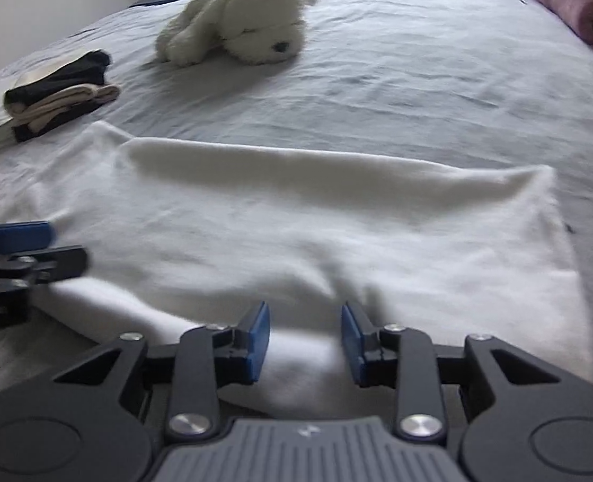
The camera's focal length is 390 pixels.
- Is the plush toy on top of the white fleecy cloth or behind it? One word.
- Behind
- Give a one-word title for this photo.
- Laundry
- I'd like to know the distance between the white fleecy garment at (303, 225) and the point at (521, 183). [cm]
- 13.0 centimeters.
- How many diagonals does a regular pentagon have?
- A regular pentagon has five diagonals.
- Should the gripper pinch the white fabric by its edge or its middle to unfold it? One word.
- Edge
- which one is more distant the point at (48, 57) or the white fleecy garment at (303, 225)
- The point at (48, 57).
